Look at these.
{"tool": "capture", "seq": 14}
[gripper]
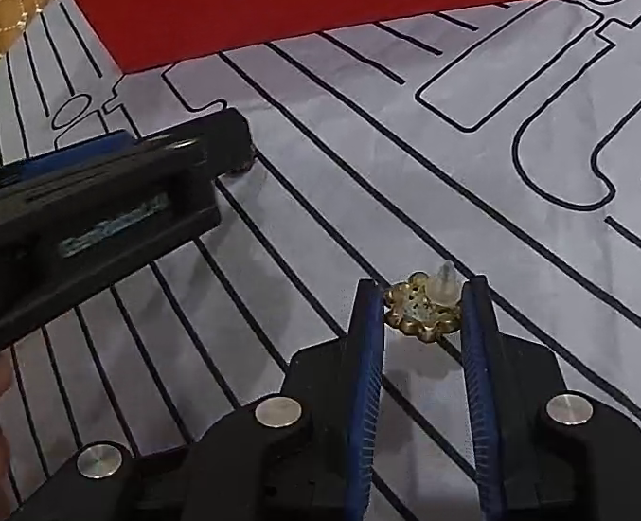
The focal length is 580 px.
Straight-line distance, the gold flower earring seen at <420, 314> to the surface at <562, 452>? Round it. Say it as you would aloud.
six centimetres

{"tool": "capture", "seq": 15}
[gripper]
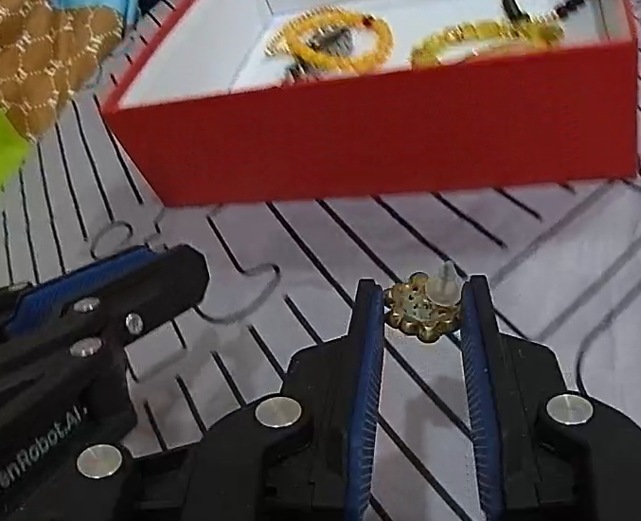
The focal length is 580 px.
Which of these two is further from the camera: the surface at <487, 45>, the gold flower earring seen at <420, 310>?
the surface at <487, 45>

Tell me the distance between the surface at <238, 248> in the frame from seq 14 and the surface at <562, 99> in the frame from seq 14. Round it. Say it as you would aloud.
twelve centimetres

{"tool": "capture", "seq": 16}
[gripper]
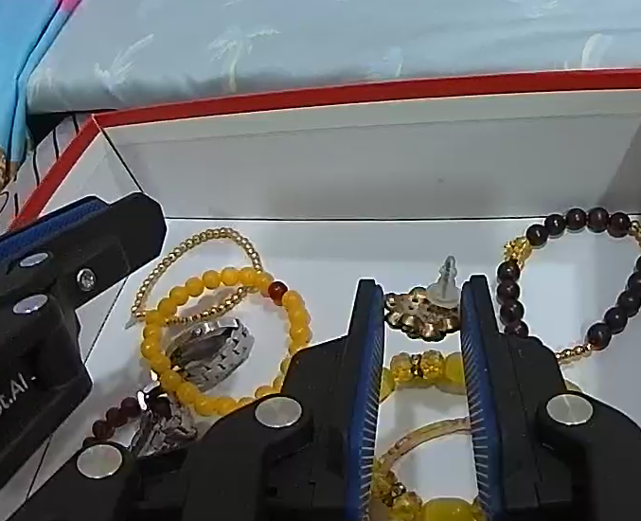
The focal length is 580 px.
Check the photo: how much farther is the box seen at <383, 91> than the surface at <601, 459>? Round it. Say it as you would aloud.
twelve centimetres

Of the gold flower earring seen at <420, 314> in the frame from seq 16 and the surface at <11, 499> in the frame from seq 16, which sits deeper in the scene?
the surface at <11, 499> in the frame from seq 16

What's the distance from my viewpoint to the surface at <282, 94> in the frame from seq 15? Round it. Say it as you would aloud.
twenty-one centimetres

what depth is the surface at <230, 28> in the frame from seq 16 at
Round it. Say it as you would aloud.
thirty-one centimetres

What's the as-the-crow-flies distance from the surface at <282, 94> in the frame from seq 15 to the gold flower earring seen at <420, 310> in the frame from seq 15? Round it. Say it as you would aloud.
eleven centimetres

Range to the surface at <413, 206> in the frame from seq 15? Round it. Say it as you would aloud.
twenty-four centimetres

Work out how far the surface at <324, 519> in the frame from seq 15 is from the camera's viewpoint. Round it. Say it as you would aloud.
seven centimetres

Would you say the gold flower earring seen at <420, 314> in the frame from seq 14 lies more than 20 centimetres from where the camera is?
no

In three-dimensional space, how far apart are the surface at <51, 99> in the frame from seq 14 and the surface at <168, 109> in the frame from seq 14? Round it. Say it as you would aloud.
ten centimetres

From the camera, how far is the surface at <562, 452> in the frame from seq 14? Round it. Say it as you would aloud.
seven centimetres

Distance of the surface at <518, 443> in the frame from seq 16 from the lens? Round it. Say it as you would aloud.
eight centimetres

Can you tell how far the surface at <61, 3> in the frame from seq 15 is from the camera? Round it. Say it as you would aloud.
forty-nine centimetres

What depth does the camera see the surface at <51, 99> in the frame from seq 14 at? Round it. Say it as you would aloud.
thirty centimetres

